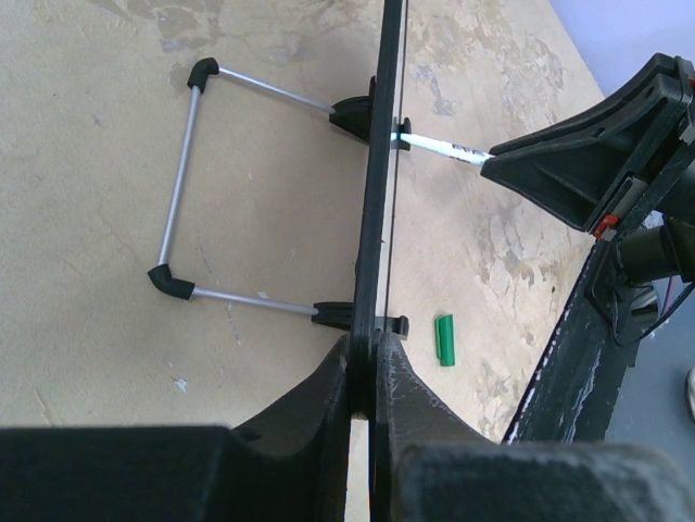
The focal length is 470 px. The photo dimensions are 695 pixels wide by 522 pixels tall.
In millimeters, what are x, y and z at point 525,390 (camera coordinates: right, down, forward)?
(164, 120, 416)

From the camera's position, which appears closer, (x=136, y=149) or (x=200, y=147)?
(x=136, y=149)

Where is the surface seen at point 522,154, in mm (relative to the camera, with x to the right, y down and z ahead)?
(114, -69, 294)

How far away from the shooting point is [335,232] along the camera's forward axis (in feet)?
1.136

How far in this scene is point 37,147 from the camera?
0.855 feet

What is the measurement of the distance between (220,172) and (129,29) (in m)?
0.101

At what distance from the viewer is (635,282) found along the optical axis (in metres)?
0.534

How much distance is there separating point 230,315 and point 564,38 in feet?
2.053

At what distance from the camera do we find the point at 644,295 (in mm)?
555

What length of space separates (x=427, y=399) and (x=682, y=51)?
75.9 cm

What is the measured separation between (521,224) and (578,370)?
16.2cm

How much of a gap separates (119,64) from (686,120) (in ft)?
1.052

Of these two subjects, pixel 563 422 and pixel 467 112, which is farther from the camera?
pixel 467 112

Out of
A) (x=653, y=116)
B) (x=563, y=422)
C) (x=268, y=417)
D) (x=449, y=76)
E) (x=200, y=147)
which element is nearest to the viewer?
(x=268, y=417)

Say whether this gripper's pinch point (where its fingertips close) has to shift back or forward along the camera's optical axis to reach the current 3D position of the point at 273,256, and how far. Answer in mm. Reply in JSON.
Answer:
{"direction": "forward", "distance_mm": 168}

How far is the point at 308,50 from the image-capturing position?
0.378m

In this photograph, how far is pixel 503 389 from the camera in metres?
0.401

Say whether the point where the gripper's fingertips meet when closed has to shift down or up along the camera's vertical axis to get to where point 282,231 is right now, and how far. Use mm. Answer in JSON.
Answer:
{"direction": "up", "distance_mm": 47}

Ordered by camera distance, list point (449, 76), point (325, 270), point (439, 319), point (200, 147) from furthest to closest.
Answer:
point (449, 76), point (439, 319), point (325, 270), point (200, 147)

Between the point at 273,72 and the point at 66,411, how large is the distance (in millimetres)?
255

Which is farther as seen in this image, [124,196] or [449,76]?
[449,76]

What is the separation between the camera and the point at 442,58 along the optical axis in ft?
1.547

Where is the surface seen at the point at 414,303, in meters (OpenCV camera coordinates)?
(0.054, 0.034, 0.370)

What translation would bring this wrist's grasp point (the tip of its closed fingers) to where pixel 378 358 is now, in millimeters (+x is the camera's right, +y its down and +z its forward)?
(0, -1, -26)

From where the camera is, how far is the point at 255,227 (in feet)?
1.030

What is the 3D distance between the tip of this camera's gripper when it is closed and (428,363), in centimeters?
22.9

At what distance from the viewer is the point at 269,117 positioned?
34.1 cm
